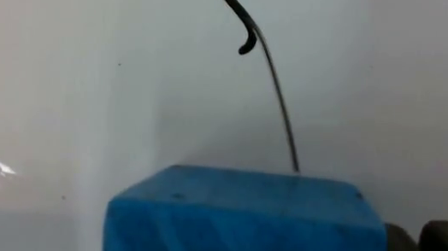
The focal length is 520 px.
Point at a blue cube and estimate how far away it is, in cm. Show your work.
Position in the image: (244, 242)
Edge pixels: (103, 237), (386, 237)
Size in the image = 386 − 103 = 283 px
Physical size ≈ 5.2 cm
Distance = focal length × physical size / size in the image = 520 × 5.2 / 283 = 9.6 cm
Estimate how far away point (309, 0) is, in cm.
14.3
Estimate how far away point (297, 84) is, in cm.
14.4
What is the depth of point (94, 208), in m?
0.157
